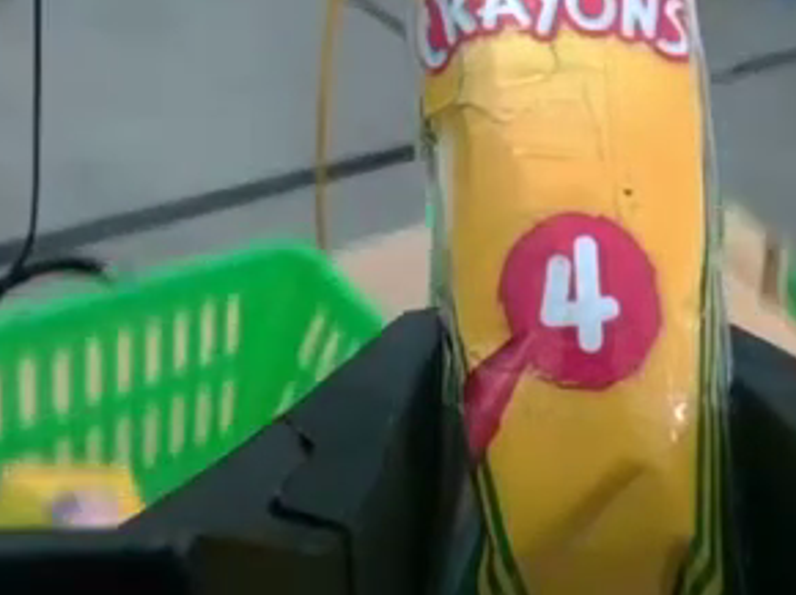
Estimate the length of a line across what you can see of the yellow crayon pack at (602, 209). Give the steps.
Actual span ≈ 2.6 cm
Edges: (435, 221), (714, 201)
Apparent span = √((714 − 435)² + (221 − 201)²) = 280 px
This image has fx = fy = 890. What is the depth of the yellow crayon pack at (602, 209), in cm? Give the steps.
Distance from the camera = focal length × actual span ÷ apparent span = 890 × 2.6 ÷ 280 = 8.3 cm
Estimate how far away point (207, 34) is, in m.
2.503
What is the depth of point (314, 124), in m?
2.268
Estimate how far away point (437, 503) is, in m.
0.090
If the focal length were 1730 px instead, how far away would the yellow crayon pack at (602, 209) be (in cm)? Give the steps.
Distance from the camera = focal length × actual span ÷ apparent span = 1730 × 2.6 ÷ 280 = 16.1 cm
